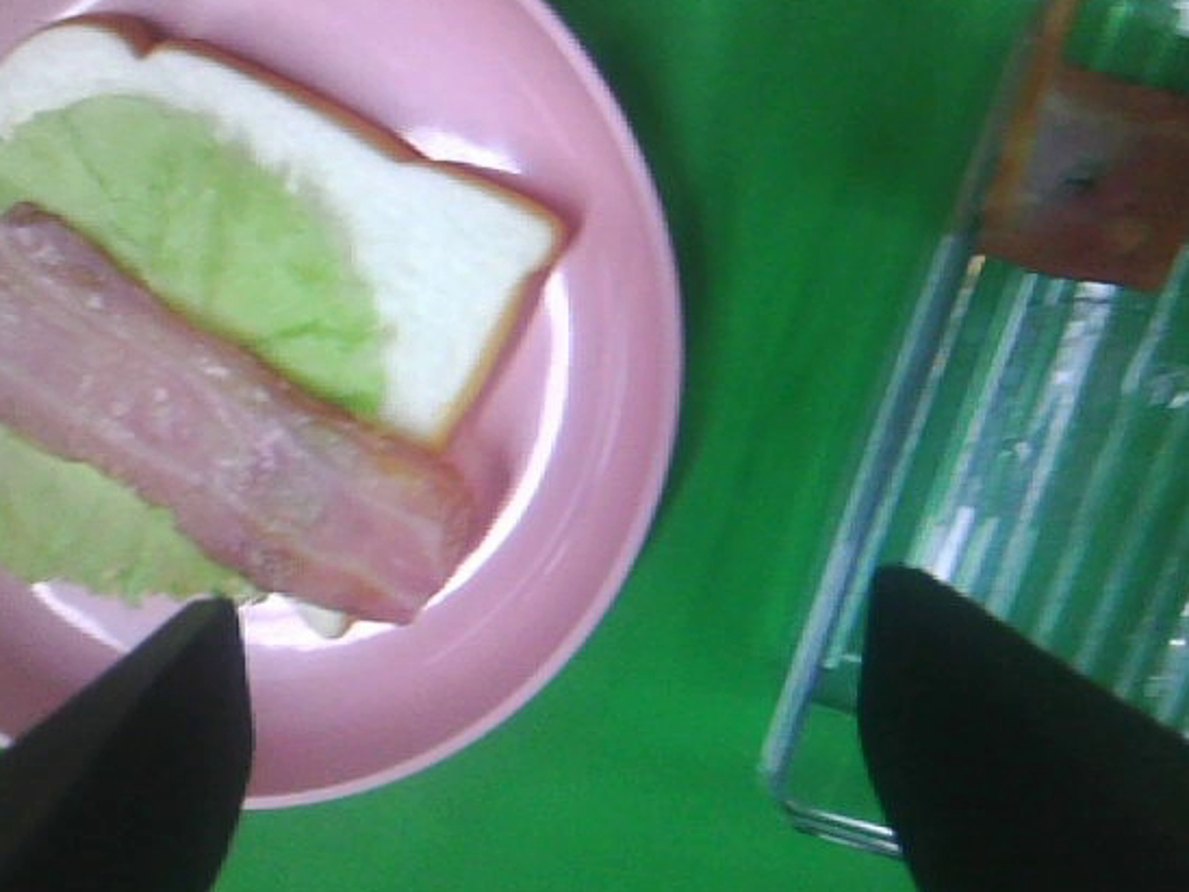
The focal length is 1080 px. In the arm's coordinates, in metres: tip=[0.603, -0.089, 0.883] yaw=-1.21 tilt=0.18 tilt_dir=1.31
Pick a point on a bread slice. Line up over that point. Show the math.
Bread slice: at (450, 246)
Going straight down, the gripper lands at: (603, 376)
Gap right in the picture: about -0.033 m
Gap up in the picture: about 0.029 m
Picture right, in the arm's axes = (cos(yaw), sin(yaw)) = (cos(-1.21), sin(-1.21)) = (0.353, -0.936)
Picture up, in the arm's axes = (-sin(yaw), cos(yaw)) = (0.936, 0.353)
Move = gap right * picture right + gap up * picture up = -0.033 * (0.353, -0.936) + 0.029 * (0.936, 0.353) = (0.015, 0.041) m
Goal = tip + move = (0.603, -0.089) + (0.015, 0.041) = (0.618, -0.048) m
Length of the move = sqrt(0.015^2 + 0.041^2) = 0.044 m
Lined up before the move (within 0.02 m)? 0.044 >= 0.02, so no
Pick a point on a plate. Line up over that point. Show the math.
Plate: at (372, 1)
Going straight down, the gripper lands at: (603, 376)
Gap right in the picture: about -0.054 m
Gap up in the picture: about 0.079 m
Picture right, in the arm's axes = (cos(yaw), sin(yaw)) = (cos(-1.21), sin(-1.21)) = (0.353, -0.936)
Picture up, in the arm's axes = (-sin(yaw), cos(yaw)) = (0.936, 0.353)
Move = gap right * picture right + gap up * picture up = -0.054 * (0.353, -0.936) + 0.079 * (0.936, 0.353) = (0.055, 0.078) m
Goal = tip + move = (0.603, -0.089) + (0.055, 0.078) = (0.658, -0.011) m
Length of the move = sqrt(0.055^2 + 0.078^2) = 0.095 m
Lined up before the move (within 0.02 m)? 0.095 >= 0.02, so no
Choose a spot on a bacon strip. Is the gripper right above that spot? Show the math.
Bacon strip: at (343, 517)
Going straight down, the gripper lands at: (603, 376)
Gap right in the picture: about -0.055 m
Gap up in the picture: about -0.030 m
Picture right, in the arm's axes = (cos(yaw), sin(yaw)) = (cos(-1.21), sin(-1.21)) = (0.353, -0.936)
Picture up, in the arm's axes = (-sin(yaw), cos(yaw)) = (0.936, 0.353)
Move = gap right * picture right + gap up * picture up = -0.055 * (0.353, -0.936) + (-0.030) * (0.936, 0.353) = (-0.047, 0.041) m
Goal = tip + move = (0.603, -0.089) + (-0.047, 0.041) = (0.556, -0.048) m
Length of the move = sqrt((-0.047)^2 + 0.041^2) = 0.062 m
Lined up (within 0.02 m)? 0.062 >= 0.02, so no
